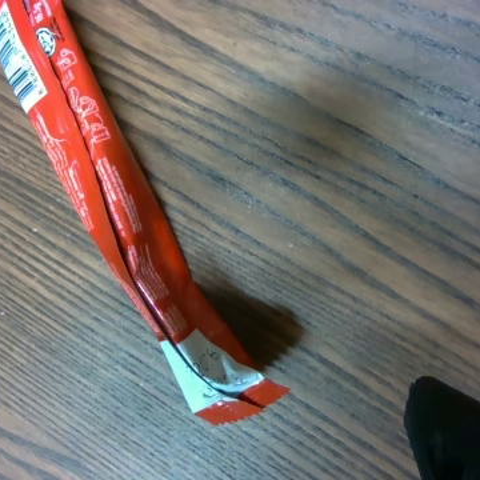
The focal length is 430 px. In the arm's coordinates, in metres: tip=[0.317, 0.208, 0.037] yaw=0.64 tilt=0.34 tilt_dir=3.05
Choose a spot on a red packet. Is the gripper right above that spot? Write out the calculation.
Red packet: at (28, 32)
Where the gripper would land: (228, 339)
Gap right in the image ≈ -0.063 m
Gap up in the image ≈ 0.087 m
Image right, in the arm's axes = (cos(yaw), sin(yaw)) = (cos(0.64), sin(0.64)) = (0.802, 0.597)
Image up, in the arm's axes = (-sin(yaw), cos(yaw)) = (-0.597, 0.802)
Move = gap right * image right + gap up * image up = -0.063 * (0.802, 0.597) + 0.087 * (-0.597, 0.802) = (-0.102, 0.032) m
Goal = tip + move = (0.317, 0.208) + (-0.102, 0.032) = (0.215, 0.240) m
Distance to move = sqrt((-0.102)^2 + 0.032^2) = 0.107 m
Lined up (within 0.02 m)? 0.107 >= 0.02, so no
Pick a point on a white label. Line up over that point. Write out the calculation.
White label: at (212, 378)
Where the gripper would land: (228, 339)
Gap right in the image ≈ -0.002 m
Gap up in the image ≈ -0.008 m
Image right, in the arm's axes = (cos(yaw), sin(yaw)) = (cos(0.64), sin(0.64)) = (0.802, 0.597)
Image up, in the arm's axes = (-sin(yaw), cos(yaw)) = (-0.597, 0.802)
Move = gap right * image right + gap up * image up = -0.002 * (0.802, 0.597) + (-0.008) * (-0.597, 0.802) = (0.003, -0.008) m
Goal = tip + move = (0.317, 0.208) + (0.003, -0.008) = (0.320, 0.200) m
Distance to move = sqrt(0.003^2 + (-0.008)^2) = 0.009 m
Already lined up (within 0.02 m)? 0.009 < 0.02, so yes
